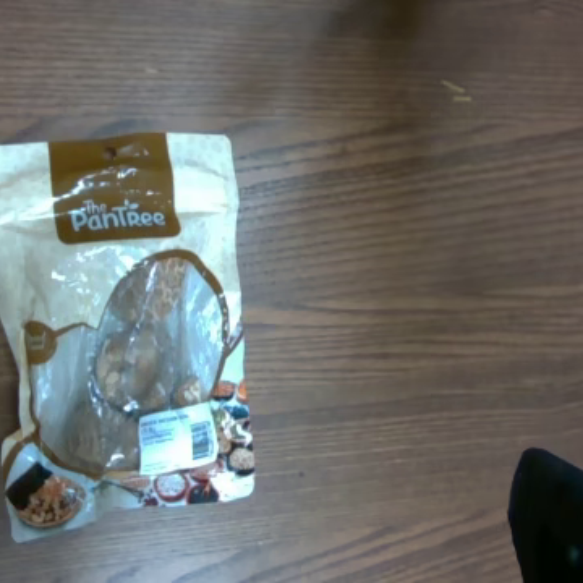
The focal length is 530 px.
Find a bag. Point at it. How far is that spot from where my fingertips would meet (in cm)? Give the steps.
Where the fingertips would meet: at (220, 479), depth ≈ 9.5 cm
Bag: at (106, 212), depth ≈ 29.6 cm
Ahead = object depth - fingertip depth = 29.6 - 9.5 = 20.1 cm
Right of the fingertips ≈ -6.6 cm
Down from the fingertips ≈ -7.9 cm
Total distance = √(ahead² + right² + down²) = √(20.1² + (-6.6)² + (-7.9)²) = 22.6 cm
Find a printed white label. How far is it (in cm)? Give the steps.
Location: (178, 431)
Edges: (140, 446), (214, 432)
Span in pixels = √((214 - 140)² + (446 - 432)²) = 75 px
True span ≈ 4.6 cm
Distance from the camera = focal length · true span / span in pixels = 530 · 4.6 / 75 = 32.5 cm
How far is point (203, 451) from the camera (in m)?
0.319
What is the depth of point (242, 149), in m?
0.338
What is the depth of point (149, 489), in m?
0.313
